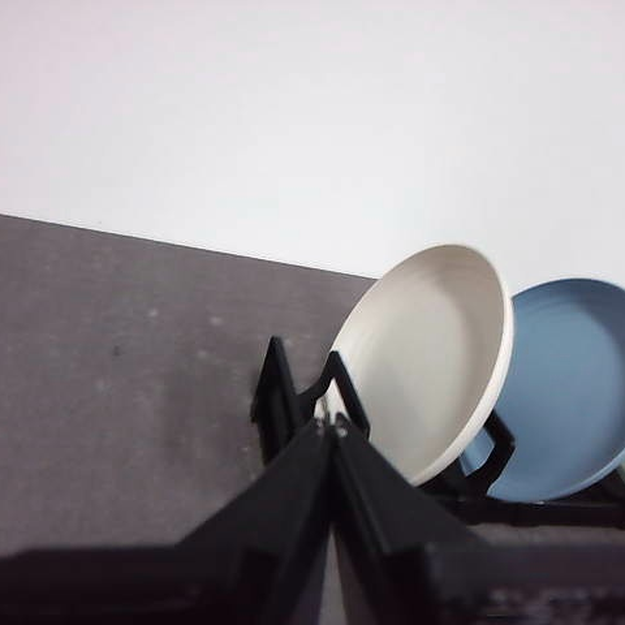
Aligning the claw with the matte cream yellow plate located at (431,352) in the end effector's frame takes 8.0 centimetres right and 11.9 centimetres down.
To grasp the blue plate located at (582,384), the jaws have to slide right.
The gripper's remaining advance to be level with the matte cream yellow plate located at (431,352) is 31.0 centimetres.
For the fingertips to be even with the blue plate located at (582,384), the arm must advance 31.3 centimetres.
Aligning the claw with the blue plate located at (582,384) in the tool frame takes 20.3 centimetres right and 14.9 centimetres down.
